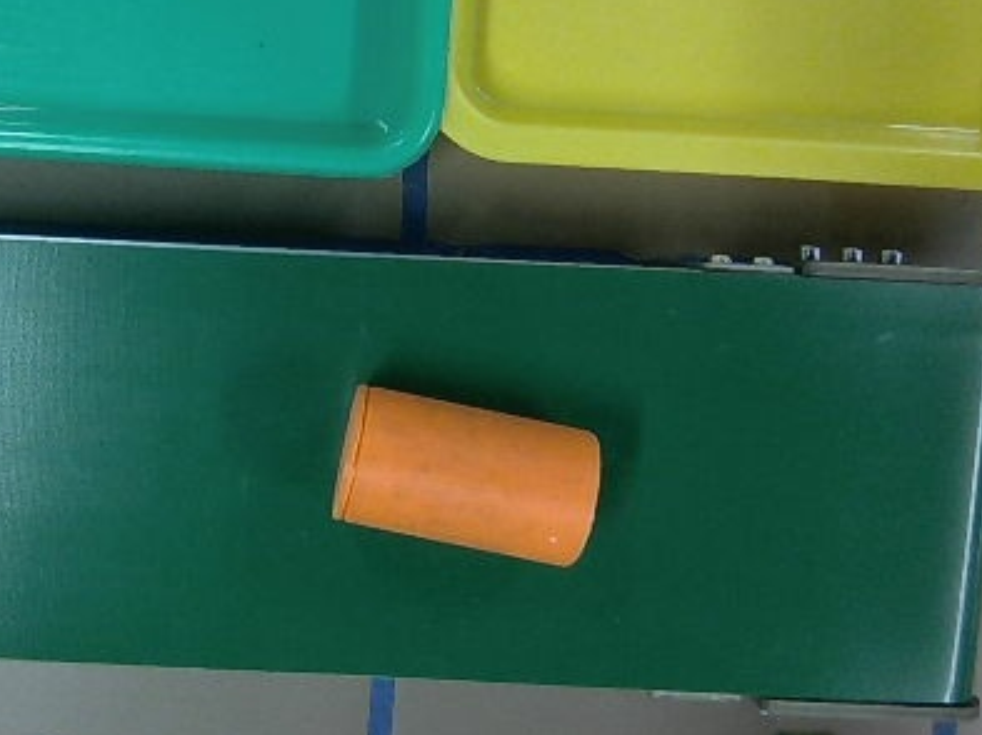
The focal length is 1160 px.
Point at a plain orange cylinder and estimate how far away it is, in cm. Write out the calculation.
Pixel: (433, 471)
Endpoints: (343, 451), (595, 502)
Span in pixels = √((595 - 343)² + (502 - 451)²) = 257 px
Actual span ≈ 8.5 cm
Depth = focal length × actual span / span in pixels = 1160 × 8.5 / 257 = 38.4 cm
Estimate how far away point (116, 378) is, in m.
0.405
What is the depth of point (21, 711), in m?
0.486
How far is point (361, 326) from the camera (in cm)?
40.3
